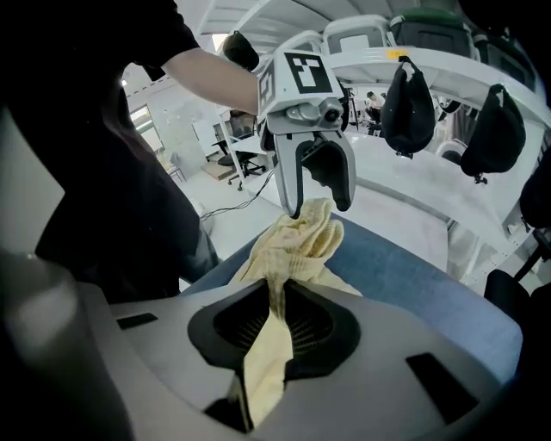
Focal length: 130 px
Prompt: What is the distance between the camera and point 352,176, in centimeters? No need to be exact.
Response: about 16 cm

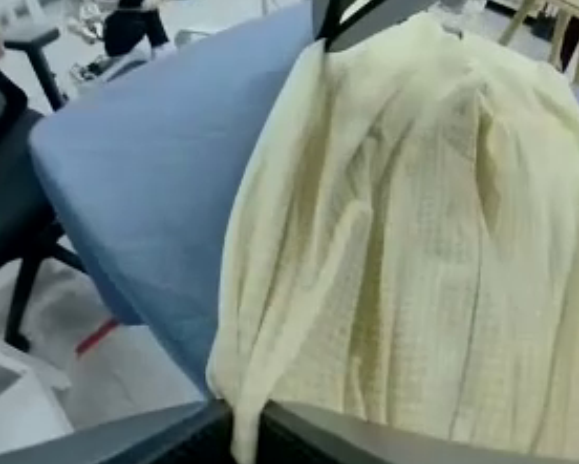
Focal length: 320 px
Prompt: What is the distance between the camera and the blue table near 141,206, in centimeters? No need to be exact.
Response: about 22 cm

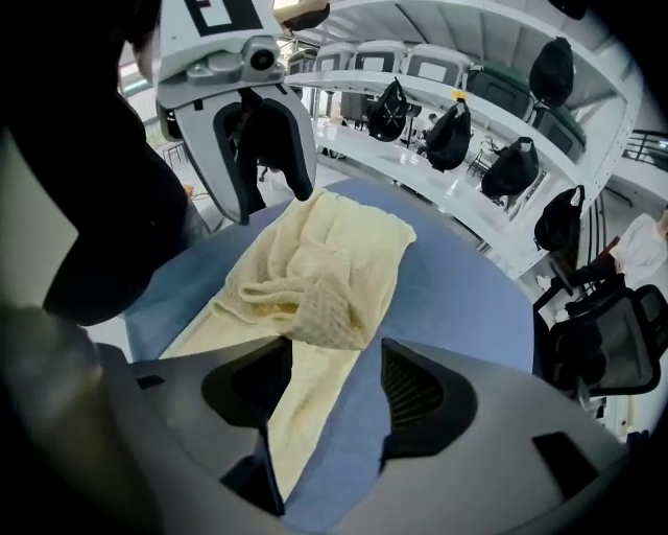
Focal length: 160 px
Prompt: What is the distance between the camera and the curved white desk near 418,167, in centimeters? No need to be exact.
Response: about 73 cm

